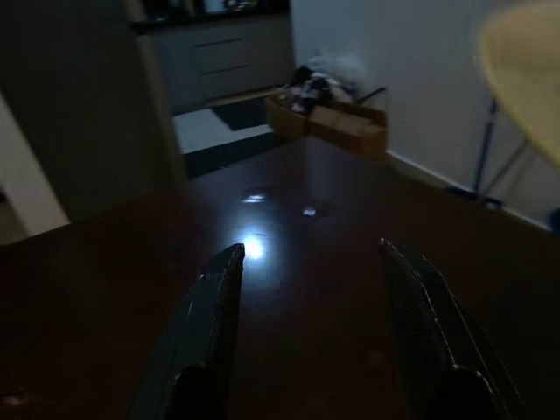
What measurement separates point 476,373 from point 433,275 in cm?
2.6

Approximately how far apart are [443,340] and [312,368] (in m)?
0.212

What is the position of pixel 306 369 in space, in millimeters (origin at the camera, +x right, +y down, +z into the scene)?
(18, 118, 260)

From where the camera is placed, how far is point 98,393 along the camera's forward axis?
0.267 meters

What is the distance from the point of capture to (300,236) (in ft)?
1.294

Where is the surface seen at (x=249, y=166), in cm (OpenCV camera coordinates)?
(-4.8, -6.5, 53.8)

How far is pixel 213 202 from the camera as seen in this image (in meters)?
0.468

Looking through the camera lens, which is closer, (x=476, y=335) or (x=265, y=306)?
(x=476, y=335)

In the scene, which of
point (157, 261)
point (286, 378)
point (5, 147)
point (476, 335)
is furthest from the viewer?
point (5, 147)

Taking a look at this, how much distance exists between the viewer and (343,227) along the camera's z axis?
1.318 feet

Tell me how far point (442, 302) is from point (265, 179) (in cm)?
43.3

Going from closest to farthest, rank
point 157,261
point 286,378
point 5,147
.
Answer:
point 286,378 → point 157,261 → point 5,147

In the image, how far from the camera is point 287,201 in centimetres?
45.4

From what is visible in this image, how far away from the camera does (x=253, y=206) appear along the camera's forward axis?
45.0 centimetres

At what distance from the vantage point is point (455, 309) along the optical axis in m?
0.076

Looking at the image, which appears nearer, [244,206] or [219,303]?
[219,303]

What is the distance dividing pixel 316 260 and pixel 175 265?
148mm

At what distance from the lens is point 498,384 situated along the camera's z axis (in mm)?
63

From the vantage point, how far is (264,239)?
39.6 centimetres

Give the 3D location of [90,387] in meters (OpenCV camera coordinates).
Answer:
(-0.147, 0.137, 0.272)

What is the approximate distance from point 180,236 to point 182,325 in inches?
13.95

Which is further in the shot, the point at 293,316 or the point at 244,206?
the point at 244,206
